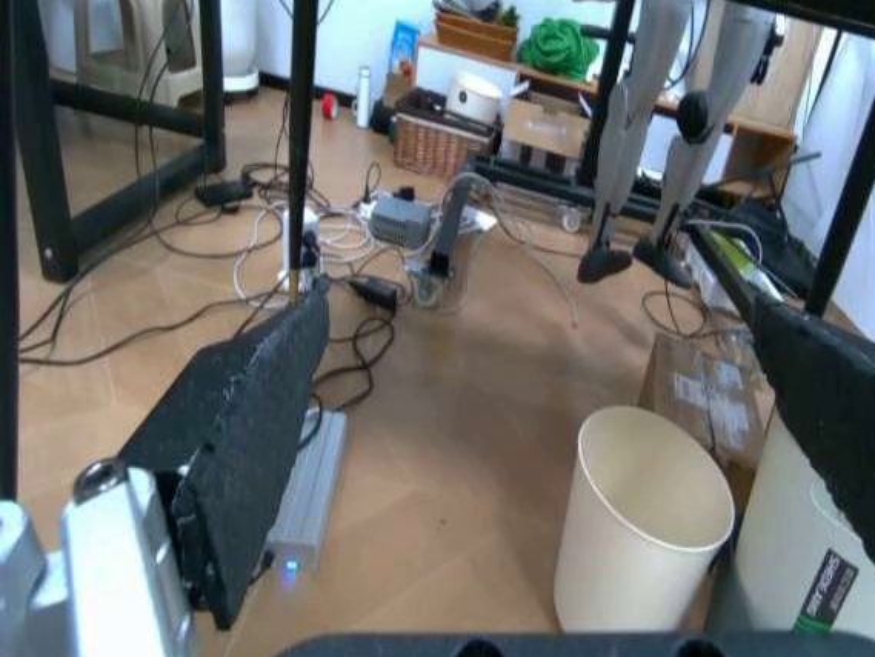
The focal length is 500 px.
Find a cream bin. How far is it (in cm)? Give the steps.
Pixel: (638, 534)
Endpoints: (567, 513), (726, 539)
Span in the image = sqrt((726 - 567)^2 + (539 - 513)^2) = 161 px
Actual span: about 21.9 cm
Distance = focal length * actual span / span in the image = 500 * 21.9 / 161 = 68.0 cm
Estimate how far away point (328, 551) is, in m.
0.82
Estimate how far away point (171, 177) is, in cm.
153.8
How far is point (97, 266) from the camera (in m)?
1.25
